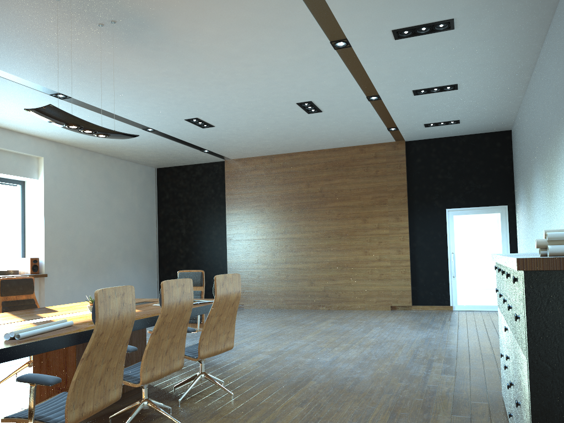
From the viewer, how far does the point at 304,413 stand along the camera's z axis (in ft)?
12.9

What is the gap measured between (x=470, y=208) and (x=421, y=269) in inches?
64.3

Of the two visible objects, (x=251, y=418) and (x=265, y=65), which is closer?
(x=251, y=418)

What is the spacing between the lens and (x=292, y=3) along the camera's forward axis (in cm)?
474

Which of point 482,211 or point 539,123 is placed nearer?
point 539,123

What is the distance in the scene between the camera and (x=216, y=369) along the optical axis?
5573 millimetres

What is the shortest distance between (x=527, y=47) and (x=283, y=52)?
9.73 feet

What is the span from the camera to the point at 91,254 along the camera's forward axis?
422 inches

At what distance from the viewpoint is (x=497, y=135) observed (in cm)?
1013

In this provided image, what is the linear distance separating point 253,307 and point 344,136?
4.60m

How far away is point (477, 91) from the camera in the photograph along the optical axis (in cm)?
754

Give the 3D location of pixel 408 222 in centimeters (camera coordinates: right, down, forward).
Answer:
(279, -25, 1071)

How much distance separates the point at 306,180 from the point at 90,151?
491 centimetres

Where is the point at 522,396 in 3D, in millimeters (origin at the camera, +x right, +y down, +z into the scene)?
(1195, 807, 2419)

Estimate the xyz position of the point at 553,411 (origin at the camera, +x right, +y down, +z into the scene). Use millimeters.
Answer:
(1160, 760, 2087)

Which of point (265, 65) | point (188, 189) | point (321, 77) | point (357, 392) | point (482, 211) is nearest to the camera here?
point (357, 392)

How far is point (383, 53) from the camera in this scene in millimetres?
5978

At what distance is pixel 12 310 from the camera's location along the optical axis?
5.40 meters

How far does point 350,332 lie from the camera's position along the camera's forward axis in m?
7.84

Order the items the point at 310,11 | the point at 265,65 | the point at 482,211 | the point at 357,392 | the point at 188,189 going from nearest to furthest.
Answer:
the point at 357,392
the point at 310,11
the point at 265,65
the point at 482,211
the point at 188,189

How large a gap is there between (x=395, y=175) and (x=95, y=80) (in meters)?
6.56

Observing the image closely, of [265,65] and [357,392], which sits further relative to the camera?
[265,65]

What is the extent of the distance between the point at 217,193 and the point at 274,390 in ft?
27.4
